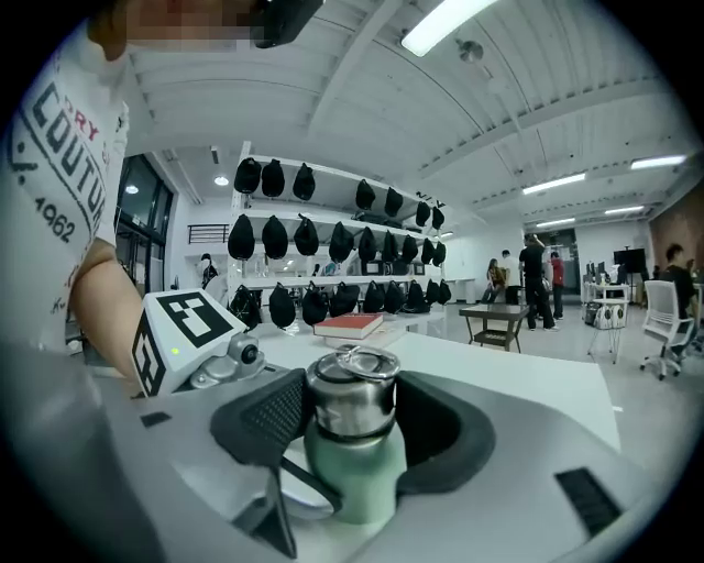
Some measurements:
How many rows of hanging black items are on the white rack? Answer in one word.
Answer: Three
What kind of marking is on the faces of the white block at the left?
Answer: The block has black and white square marker patterns on its faces.
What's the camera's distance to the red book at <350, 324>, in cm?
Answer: 49.5 cm
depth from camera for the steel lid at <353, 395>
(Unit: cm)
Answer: 7.4 cm
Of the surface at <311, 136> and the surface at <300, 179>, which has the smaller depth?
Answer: the surface at <300, 179>
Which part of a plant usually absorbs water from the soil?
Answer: The roots usually absorb water from the soil.
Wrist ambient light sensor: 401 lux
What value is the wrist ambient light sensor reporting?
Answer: The wrist ambient light sensor reports 401 lux.
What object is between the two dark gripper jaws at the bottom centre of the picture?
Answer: It is a pale green bottle with a shiny metal top.
